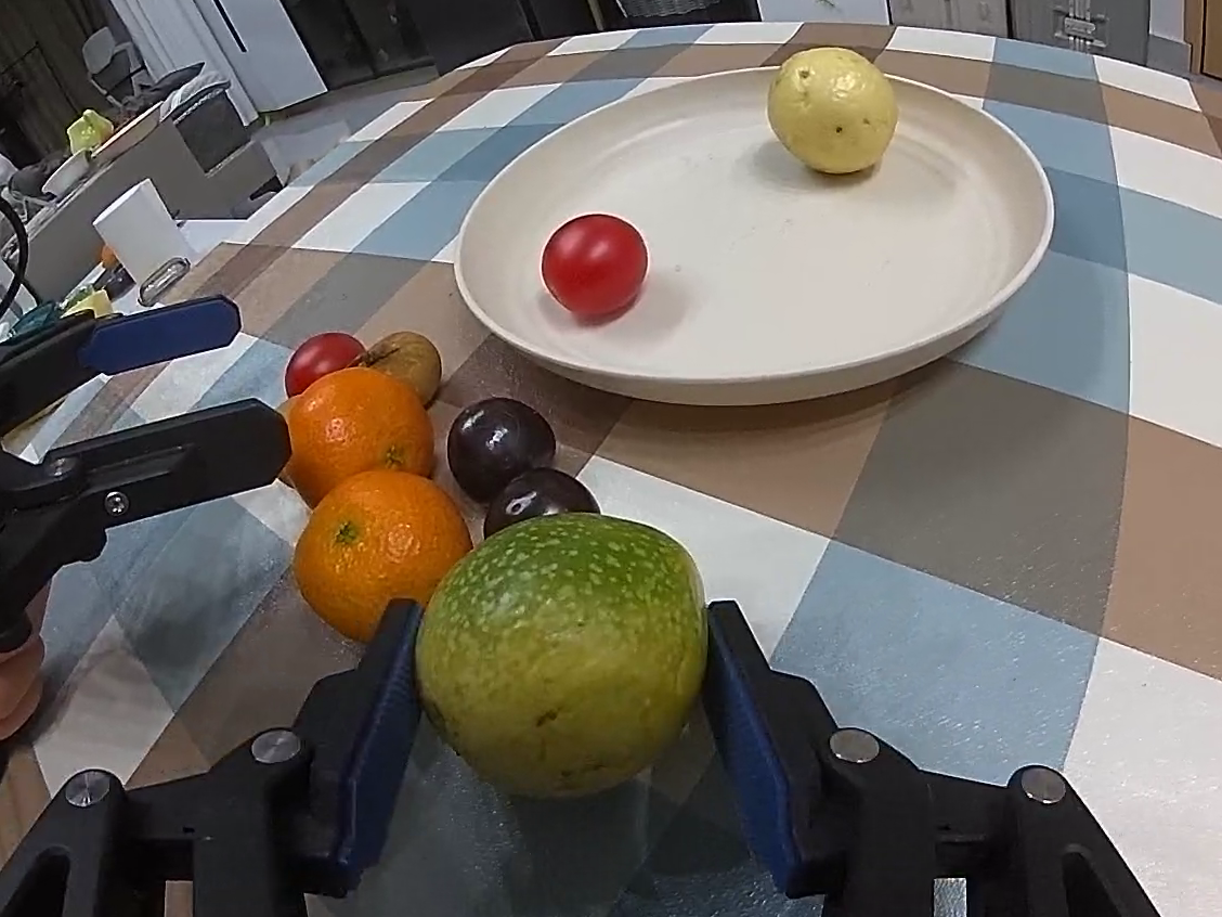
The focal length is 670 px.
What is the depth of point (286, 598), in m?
0.184
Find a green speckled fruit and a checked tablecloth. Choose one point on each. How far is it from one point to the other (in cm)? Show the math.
Green speckled fruit: pixel (563, 653), depth ≈ 9.5 cm
Checked tablecloth: pixel (1073, 577), depth ≈ 11.4 cm
Offset across the image ≈ 11.4 cm
Depth offset = 11.4 - 9.5 = 1.9 cm
Total distance = sqrt(offset across the image^2 + depth offset^2) = sqrt(11.4^2 + 1.9^2) = 11.6 cm
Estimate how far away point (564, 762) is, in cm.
9.5
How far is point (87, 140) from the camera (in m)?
1.140
